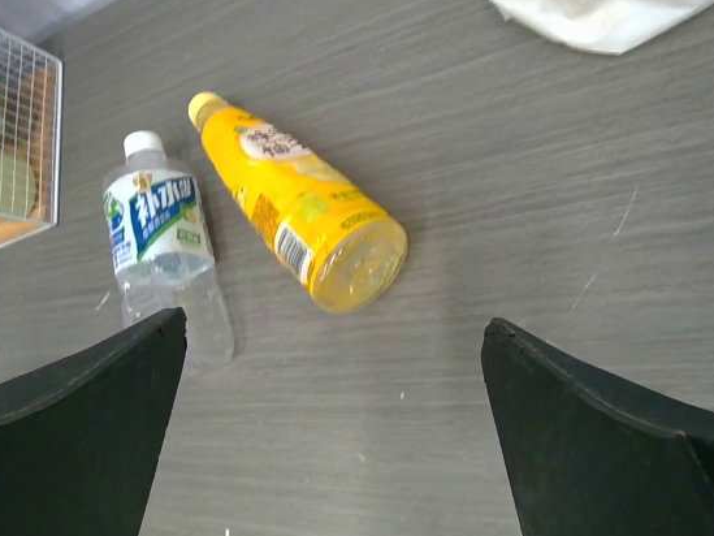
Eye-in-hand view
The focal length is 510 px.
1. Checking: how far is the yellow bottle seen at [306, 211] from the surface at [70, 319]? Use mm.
329 mm
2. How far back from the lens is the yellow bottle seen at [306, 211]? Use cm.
28.9 cm
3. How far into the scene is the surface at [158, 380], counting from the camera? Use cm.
12.7 cm
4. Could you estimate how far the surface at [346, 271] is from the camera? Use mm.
288 mm
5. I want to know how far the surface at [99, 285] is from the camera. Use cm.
47.3 cm
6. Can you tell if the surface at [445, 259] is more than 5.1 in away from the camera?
yes
